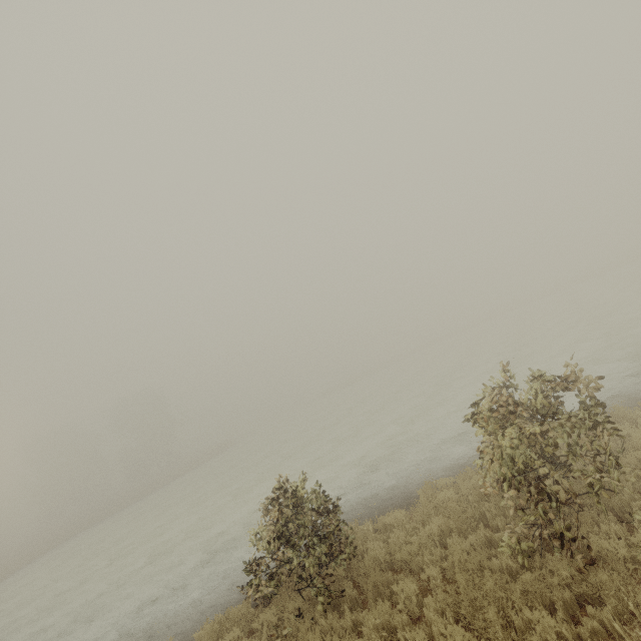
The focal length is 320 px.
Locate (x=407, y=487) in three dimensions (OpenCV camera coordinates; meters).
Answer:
(2.85, 5.49, 10.55)

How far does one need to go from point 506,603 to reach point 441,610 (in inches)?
41.4

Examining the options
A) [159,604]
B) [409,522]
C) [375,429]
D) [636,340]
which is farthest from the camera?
[375,429]

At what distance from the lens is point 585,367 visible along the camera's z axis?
47.1 ft

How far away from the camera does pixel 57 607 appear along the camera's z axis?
1509 centimetres

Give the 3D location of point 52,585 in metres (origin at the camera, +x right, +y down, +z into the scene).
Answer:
(-16.13, 15.95, 19.30)

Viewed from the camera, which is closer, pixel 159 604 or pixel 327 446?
pixel 159 604

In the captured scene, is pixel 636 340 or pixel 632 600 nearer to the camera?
pixel 632 600

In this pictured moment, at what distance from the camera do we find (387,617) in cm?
546

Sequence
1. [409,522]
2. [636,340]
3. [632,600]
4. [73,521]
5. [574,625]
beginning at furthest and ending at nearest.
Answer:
[73,521]
[636,340]
[409,522]
[574,625]
[632,600]

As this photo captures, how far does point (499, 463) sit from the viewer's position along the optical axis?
541 cm

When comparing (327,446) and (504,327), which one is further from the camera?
(504,327)

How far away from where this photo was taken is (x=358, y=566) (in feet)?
23.5

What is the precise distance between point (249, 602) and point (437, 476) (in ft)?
20.8

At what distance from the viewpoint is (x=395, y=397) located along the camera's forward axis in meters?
30.5

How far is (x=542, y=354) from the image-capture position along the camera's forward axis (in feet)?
68.4

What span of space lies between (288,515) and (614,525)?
5683mm

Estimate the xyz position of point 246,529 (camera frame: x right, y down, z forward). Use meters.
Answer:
(-3.17, 9.00, 13.81)

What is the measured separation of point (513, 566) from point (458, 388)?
17945 mm
